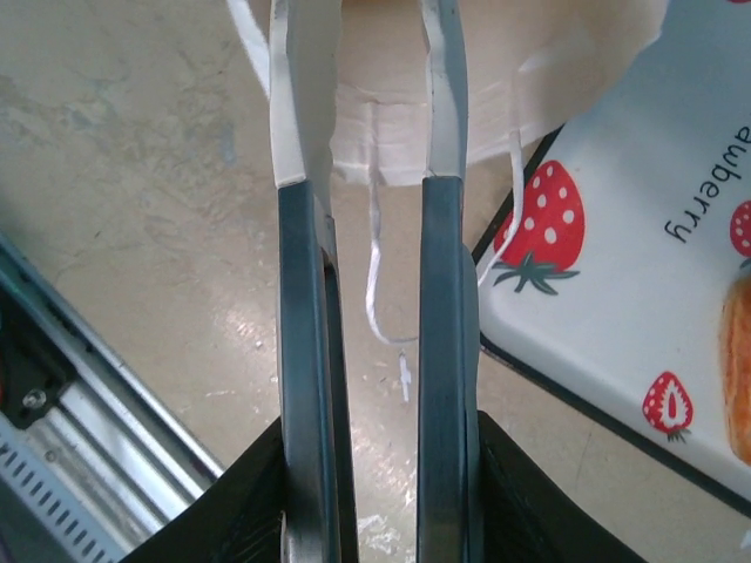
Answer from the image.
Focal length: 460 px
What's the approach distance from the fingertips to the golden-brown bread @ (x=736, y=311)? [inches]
~6.8 in
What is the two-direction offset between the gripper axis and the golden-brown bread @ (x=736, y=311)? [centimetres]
21.9 cm to the right, 7.5 cm down
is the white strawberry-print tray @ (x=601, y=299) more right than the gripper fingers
yes
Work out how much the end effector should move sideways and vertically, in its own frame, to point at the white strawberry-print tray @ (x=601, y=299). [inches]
5.6 in to the right, 3.0 in down
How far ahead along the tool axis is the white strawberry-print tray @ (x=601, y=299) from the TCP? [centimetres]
~18.9 cm
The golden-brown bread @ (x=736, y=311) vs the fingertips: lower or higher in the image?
higher
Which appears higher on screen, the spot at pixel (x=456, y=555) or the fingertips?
the fingertips
